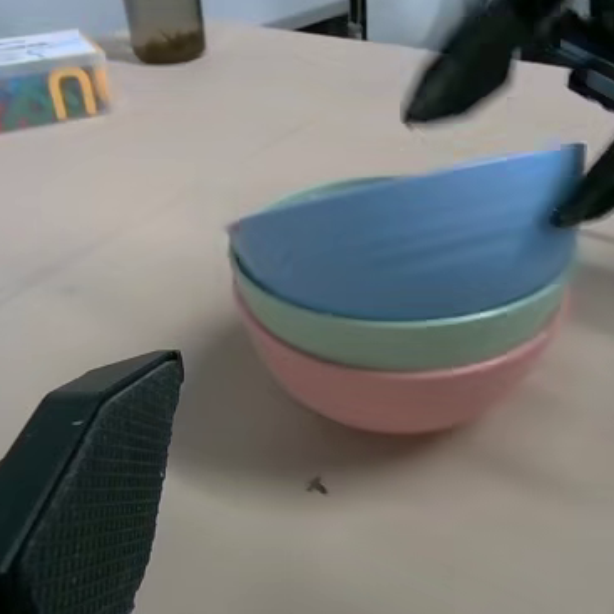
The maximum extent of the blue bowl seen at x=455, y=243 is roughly 4 inches.
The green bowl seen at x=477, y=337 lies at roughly 8 inches from the camera.
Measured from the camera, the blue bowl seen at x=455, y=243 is 8 inches away.
